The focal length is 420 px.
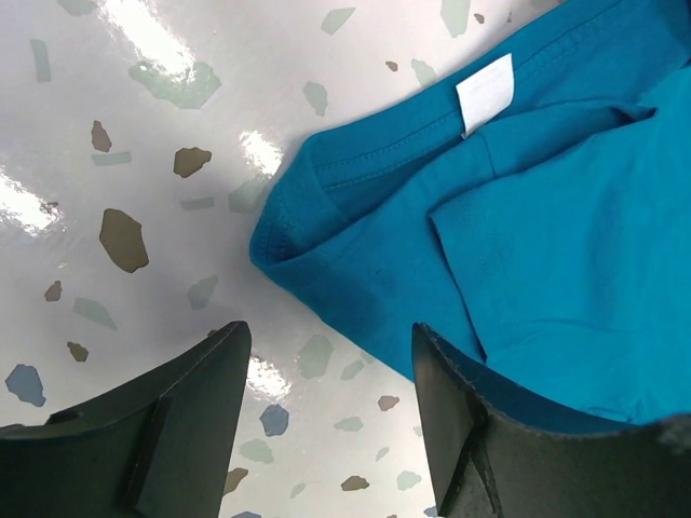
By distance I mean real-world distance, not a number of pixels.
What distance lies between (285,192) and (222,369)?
0.063 meters

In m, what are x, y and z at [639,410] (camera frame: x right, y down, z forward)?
(0.193, 0.099, 0.279)

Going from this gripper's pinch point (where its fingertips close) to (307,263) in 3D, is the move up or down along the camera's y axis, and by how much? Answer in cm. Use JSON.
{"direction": "up", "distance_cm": 2.4}

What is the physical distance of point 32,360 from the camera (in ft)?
0.434

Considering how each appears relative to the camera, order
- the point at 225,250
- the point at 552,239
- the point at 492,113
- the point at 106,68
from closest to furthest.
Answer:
the point at 106,68 → the point at 225,250 → the point at 492,113 → the point at 552,239

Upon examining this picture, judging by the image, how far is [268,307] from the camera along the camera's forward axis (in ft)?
0.520

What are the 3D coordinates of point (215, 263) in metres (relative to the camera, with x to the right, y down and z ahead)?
(-0.048, 0.000, 0.147)

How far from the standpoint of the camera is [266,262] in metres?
0.149

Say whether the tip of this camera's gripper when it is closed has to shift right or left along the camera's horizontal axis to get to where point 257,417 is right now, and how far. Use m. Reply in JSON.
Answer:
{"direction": "left", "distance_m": 0.030}

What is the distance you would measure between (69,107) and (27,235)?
0.040 m

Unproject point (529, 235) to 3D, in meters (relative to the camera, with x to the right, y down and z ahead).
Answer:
(0.078, -0.012, 0.186)

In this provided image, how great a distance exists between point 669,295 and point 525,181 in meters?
0.160

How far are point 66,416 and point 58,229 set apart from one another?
76 mm

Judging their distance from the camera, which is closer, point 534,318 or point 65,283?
point 65,283

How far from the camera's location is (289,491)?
0.612ft

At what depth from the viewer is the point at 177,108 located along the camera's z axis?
0.129 meters

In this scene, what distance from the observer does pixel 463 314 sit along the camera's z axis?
0.634 feet

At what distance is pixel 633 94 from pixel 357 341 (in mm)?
160

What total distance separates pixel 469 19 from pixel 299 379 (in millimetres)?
156

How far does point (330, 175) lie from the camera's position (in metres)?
0.151

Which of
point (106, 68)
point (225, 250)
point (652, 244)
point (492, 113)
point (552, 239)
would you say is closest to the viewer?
point (106, 68)

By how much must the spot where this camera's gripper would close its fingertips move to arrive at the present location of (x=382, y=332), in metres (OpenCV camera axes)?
(0.021, 0.005, 0.027)

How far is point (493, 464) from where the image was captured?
0.067m

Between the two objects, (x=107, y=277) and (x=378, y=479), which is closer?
(x=107, y=277)

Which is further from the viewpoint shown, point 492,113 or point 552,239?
point 552,239

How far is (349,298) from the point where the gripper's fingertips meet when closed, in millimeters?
20

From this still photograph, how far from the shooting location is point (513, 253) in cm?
18.5
